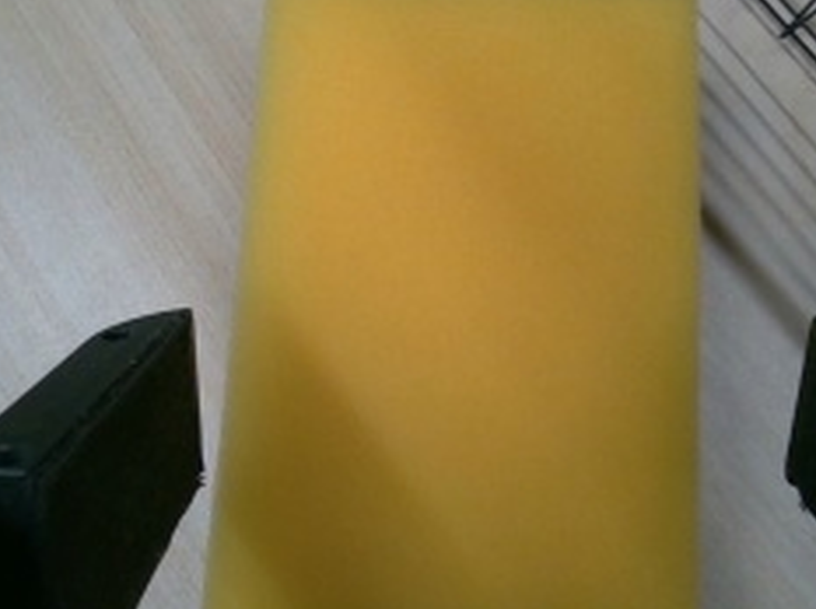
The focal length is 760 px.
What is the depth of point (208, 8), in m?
0.16
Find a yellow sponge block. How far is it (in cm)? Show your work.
Position in the image: (453, 540)
Edges: (236, 323), (695, 335)
Size in the image = sqrt((695 - 236)^2 + (335 - 323)^2) = 459 px
Real size ≈ 6.8 cm
Depth = focal length * real size / size in the image = 760 * 6.8 / 459 = 11.3 cm
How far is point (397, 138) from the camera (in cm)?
11.9
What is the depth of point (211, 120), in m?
0.15
